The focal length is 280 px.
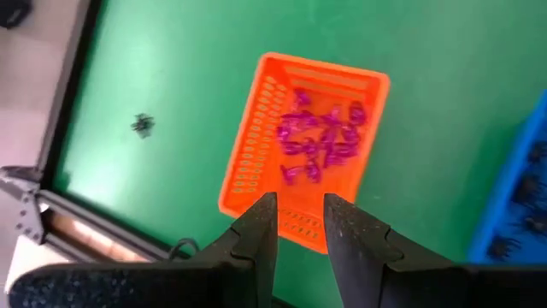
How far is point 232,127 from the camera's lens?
0.322m

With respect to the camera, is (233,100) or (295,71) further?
(233,100)

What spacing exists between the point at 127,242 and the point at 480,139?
40.0 centimetres

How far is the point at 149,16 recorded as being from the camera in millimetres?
372

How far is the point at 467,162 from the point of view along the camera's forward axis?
0.245m

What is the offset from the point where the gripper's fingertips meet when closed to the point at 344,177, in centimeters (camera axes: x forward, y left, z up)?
(16.5, -5.7, -0.2)

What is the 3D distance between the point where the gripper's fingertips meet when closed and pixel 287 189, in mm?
183

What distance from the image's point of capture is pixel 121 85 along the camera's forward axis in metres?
0.382

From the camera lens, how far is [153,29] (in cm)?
36.9

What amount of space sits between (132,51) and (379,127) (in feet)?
1.113

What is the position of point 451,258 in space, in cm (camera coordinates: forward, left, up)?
(24.5, -15.7, -9.1)

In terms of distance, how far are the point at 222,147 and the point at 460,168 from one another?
0.794 feet

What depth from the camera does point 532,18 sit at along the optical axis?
235mm

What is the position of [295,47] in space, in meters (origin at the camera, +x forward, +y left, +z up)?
(0.303, -0.021, 0.120)

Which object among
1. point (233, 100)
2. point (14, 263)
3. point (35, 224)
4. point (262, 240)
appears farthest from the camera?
point (14, 263)

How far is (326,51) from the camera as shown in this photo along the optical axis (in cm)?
29.1

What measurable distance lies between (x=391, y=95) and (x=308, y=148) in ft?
0.313

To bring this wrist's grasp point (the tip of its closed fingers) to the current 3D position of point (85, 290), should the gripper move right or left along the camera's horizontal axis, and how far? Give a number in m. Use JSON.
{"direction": "left", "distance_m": 0.035}

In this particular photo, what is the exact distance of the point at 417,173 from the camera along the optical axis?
0.844ft

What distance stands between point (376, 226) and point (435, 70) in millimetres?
240

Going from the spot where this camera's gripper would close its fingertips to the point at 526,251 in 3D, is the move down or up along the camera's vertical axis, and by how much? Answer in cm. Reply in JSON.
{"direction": "down", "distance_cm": 5.8}

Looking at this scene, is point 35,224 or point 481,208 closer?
point 481,208

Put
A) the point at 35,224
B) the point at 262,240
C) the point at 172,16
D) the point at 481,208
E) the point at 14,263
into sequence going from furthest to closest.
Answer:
the point at 14,263 → the point at 35,224 → the point at 172,16 → the point at 481,208 → the point at 262,240

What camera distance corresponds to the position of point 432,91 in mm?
257

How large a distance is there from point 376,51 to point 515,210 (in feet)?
0.606

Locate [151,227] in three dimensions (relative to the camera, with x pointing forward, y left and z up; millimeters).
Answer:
(351, 158, -90)

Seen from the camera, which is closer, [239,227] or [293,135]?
[239,227]
